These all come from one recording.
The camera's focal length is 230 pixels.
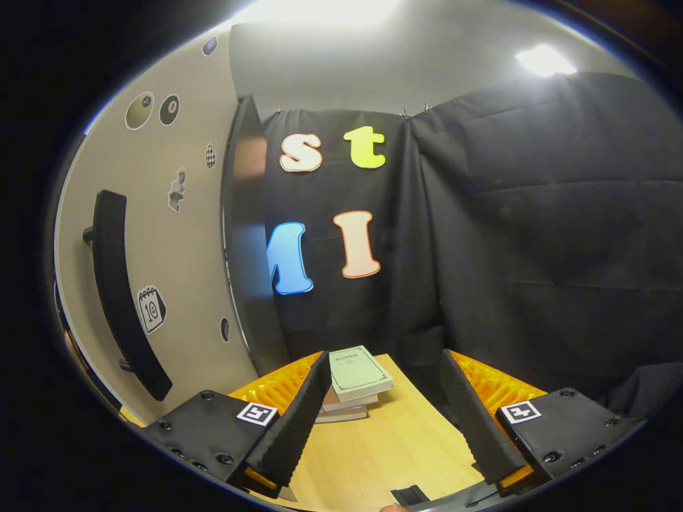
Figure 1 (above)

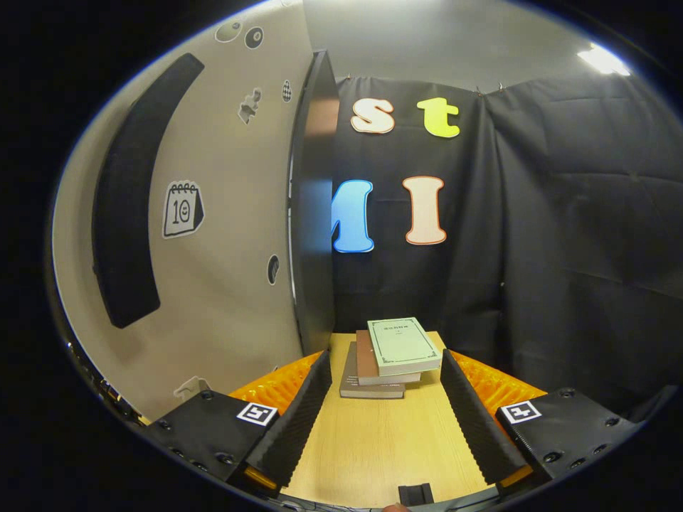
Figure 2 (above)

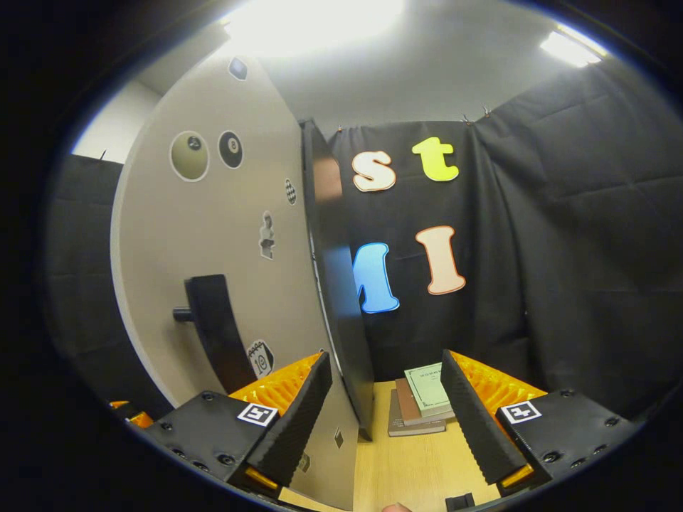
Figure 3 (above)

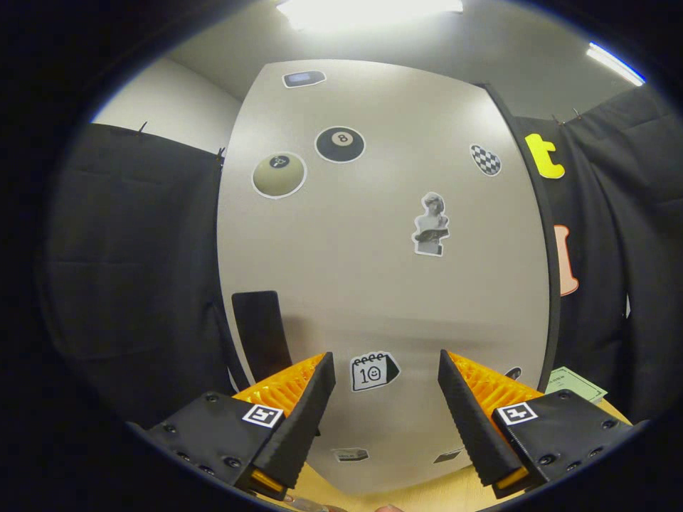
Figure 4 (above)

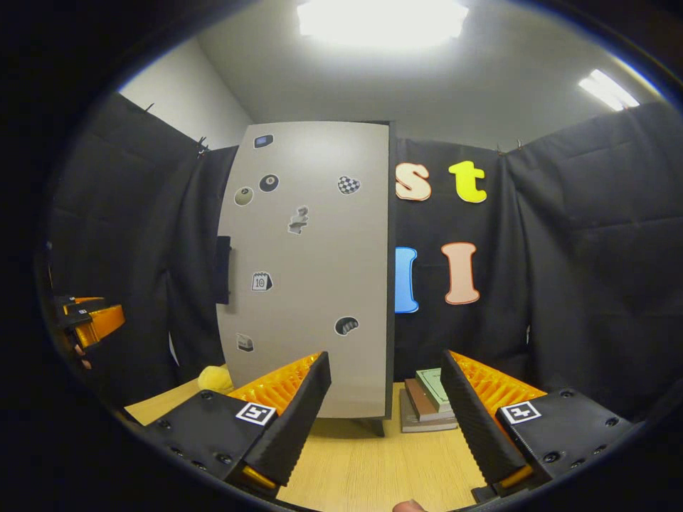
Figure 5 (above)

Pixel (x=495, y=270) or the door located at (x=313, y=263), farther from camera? pixel (x=495, y=270)
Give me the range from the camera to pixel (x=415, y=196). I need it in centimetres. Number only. 95.0
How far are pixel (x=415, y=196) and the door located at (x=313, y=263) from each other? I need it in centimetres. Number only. 77.3
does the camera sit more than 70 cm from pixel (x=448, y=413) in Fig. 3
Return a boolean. False
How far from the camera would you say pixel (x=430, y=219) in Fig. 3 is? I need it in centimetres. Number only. 82.8
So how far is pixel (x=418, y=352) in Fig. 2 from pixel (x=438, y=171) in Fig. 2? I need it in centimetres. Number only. 71.8
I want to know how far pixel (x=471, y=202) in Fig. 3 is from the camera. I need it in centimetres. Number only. 80.3
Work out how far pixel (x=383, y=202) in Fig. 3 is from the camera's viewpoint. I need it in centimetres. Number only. 86.4
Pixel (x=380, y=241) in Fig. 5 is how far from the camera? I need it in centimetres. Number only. 34.7
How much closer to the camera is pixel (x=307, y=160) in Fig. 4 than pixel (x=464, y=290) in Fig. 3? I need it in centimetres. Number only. 59.6
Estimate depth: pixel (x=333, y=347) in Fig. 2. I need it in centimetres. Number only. 65.3
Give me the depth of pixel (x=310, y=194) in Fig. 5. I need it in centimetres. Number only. 36.6
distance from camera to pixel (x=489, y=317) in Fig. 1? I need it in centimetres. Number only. 61.1
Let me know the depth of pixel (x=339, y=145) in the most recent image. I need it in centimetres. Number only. 37.4
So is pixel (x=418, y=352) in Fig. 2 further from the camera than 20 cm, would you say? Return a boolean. True
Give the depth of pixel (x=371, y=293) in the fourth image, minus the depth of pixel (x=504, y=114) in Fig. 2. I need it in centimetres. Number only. -40.2
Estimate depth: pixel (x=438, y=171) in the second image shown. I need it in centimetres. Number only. 75.5
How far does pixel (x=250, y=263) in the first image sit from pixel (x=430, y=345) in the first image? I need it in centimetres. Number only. 76.8
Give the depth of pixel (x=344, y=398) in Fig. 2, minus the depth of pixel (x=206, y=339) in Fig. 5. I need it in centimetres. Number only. -43.4
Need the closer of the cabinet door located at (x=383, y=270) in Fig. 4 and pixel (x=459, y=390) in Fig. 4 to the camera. pixel (x=459, y=390) in Fig. 4
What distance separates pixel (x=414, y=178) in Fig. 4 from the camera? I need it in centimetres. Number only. 19.2
